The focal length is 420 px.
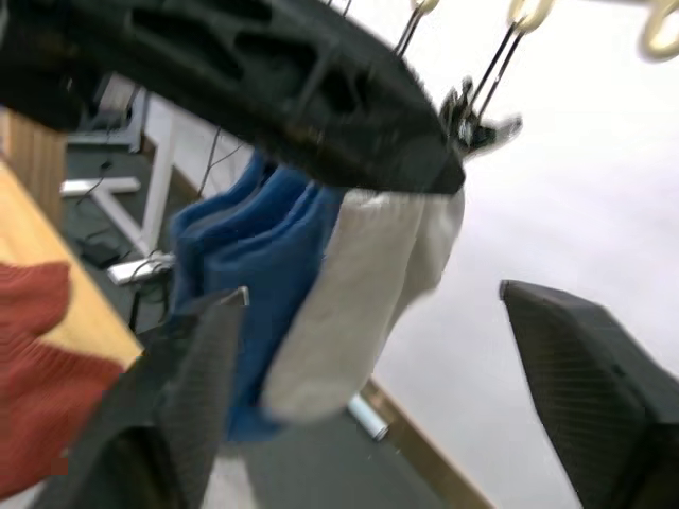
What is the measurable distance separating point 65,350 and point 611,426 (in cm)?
30.4

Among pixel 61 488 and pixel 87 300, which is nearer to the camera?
pixel 61 488

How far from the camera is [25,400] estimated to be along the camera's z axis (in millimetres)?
237

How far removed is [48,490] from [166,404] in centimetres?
1.6

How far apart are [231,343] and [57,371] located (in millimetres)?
232

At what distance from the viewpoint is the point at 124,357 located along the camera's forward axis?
29.0cm

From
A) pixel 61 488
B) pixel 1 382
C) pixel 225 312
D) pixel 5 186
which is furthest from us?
pixel 5 186

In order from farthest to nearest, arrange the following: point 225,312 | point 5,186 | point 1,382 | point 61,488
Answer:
point 5,186 → point 1,382 → point 225,312 → point 61,488

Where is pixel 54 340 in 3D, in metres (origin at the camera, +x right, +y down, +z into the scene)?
(-0.195, 0.061, 0.280)

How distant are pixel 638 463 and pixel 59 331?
33.2cm

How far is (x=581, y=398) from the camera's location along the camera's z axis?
0.070m

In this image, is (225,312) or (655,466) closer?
(655,466)

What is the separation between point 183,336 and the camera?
7.3 centimetres

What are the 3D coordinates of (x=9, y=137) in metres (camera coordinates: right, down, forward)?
(-0.334, -0.116, 0.413)

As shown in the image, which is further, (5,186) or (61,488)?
(5,186)

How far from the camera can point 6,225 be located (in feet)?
1.134

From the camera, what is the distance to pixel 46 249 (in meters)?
0.341

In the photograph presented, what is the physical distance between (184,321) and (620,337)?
0.253ft

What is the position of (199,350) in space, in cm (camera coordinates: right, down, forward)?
(-2.4, 1.7, 7.2)

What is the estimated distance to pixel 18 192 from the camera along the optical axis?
385mm

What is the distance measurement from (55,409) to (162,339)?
0.749ft

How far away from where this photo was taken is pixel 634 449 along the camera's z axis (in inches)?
2.38

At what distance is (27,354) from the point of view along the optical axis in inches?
10.22
